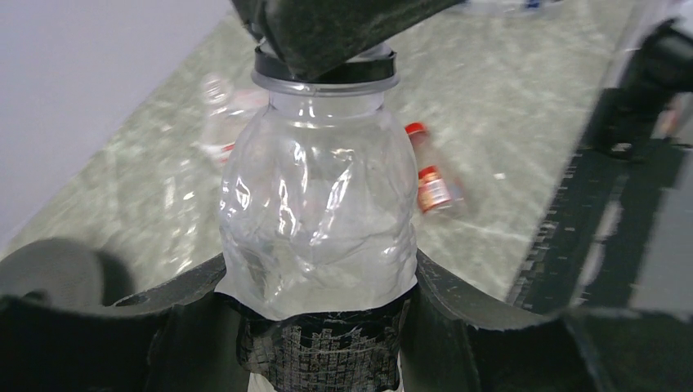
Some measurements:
Of pixel column 328, row 257 and pixel column 565, row 135, which sits deeper in the scene? Return JSON. -> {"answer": "pixel column 565, row 135"}
Of pixel column 290, row 329 and pixel column 502, row 374, which sits deeper in the scene? Return JSON. -> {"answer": "pixel column 290, row 329"}
Of pixel column 339, row 262 and pixel column 592, row 301, which sits deeper in the scene? Return JSON. -> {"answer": "pixel column 592, row 301"}
